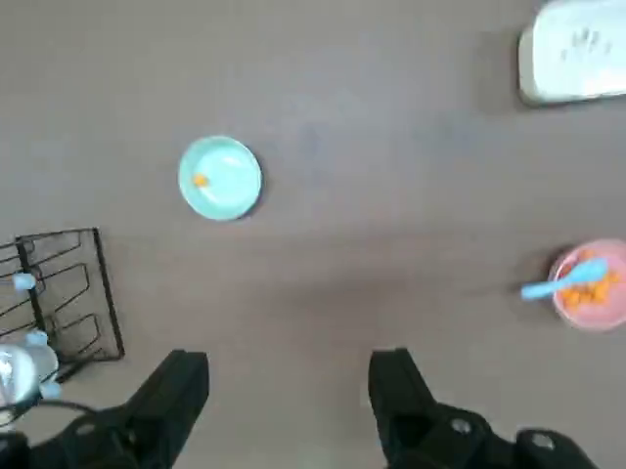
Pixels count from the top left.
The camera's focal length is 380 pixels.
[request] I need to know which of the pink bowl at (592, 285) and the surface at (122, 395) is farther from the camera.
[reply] The surface at (122, 395)
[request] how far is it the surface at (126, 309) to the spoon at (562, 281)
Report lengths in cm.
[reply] Approximately 69.6 centimetres
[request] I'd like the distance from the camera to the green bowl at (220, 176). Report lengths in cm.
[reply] Approximately 58.3 centimetres
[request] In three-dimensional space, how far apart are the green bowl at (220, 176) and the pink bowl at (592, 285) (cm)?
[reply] Approximately 60.0 centimetres
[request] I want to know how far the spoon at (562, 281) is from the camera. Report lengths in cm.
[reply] Approximately 56.1 centimetres
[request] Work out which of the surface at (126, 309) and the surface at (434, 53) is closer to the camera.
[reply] The surface at (434, 53)
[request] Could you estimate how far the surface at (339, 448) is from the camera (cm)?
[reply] Approximately 68.3 centimetres
